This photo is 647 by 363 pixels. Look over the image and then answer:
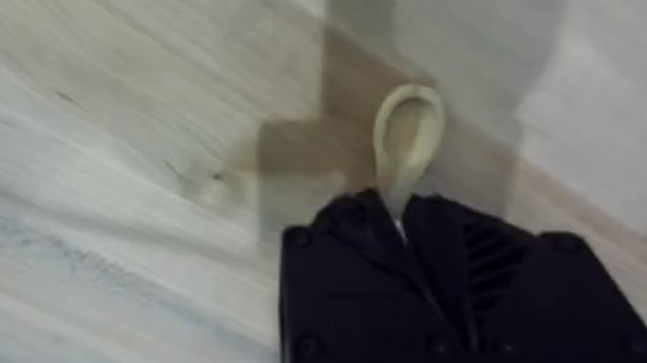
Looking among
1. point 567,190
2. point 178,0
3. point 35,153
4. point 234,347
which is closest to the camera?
point 178,0

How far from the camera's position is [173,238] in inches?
9.09

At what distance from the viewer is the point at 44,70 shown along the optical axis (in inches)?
7.53

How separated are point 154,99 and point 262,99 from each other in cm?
4.2

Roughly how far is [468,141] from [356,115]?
0.156ft

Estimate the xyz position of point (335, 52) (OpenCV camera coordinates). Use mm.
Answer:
(4, -48, 199)

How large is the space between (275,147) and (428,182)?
66 mm

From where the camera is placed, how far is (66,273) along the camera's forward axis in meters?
0.235

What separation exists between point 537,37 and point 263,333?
0.177 metres

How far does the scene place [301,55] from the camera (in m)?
0.198

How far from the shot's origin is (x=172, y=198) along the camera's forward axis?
22.2 centimetres

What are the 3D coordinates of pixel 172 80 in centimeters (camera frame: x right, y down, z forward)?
(-5.8, -3.9, 19.8)

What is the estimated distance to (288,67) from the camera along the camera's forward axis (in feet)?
0.654

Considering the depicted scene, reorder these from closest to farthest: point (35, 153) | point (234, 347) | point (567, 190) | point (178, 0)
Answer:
point (178, 0) → point (35, 153) → point (567, 190) → point (234, 347)

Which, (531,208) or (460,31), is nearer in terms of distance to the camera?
(460,31)

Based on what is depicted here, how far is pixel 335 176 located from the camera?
22.3 cm

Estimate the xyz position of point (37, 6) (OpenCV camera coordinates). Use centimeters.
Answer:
(-10.3, -6.3, 18.0)

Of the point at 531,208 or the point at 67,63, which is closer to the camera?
the point at 67,63

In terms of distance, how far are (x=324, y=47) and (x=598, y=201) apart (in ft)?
0.450

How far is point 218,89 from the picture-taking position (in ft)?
0.659

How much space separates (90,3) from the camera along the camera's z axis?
0.182 meters

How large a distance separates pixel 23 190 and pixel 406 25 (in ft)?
0.555

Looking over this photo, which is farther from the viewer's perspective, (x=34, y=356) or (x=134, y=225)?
(x=34, y=356)
